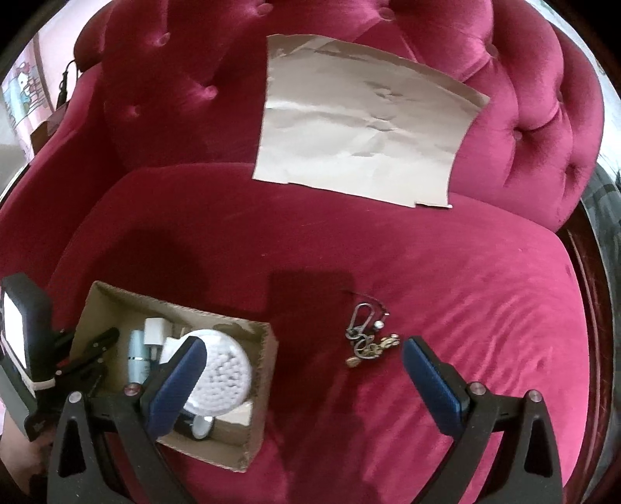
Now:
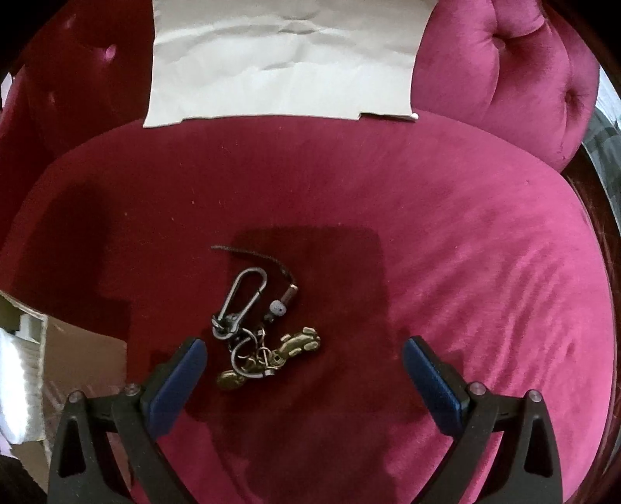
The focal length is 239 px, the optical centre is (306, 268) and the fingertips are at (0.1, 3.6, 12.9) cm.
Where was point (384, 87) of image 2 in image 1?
[431, 179]
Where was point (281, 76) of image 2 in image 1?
[365, 163]
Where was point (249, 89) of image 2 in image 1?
[342, 169]
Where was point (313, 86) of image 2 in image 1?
[386, 175]
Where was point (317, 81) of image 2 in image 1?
[389, 171]
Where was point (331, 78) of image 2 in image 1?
[398, 170]
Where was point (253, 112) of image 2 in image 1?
[345, 191]
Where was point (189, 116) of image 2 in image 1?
[294, 181]
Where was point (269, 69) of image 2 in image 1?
[357, 155]
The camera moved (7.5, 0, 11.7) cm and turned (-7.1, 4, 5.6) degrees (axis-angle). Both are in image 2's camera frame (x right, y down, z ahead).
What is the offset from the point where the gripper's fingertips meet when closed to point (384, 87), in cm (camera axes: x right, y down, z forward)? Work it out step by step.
In image 1: (431, 179)
Lens distortion: too large to triangulate
Depth: about 19.6 cm
Right of the camera: about 8.6 cm
Down from the camera: about -19.9 cm
From the fingertips = (right, down, depth) - fingertips = (8.6, -19.9, 19.6) - (0.1, 3.6, 12.9) = (8.5, -23.5, 6.7) cm
Would closing now pinch that exact spot? no
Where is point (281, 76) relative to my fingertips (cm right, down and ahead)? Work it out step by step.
In image 1: (365, 163)
Lens distortion: too large to triangulate
Depth: about 19.2 cm
Right of the camera: about -2.6 cm
Down from the camera: about -20.5 cm
From the fingertips = (right, down, depth) - fingertips = (-2.6, -20.5, 19.2) - (0.1, 3.6, 12.9) = (-2.7, -24.1, 6.3) cm
Would closing now pinch that exact spot? no
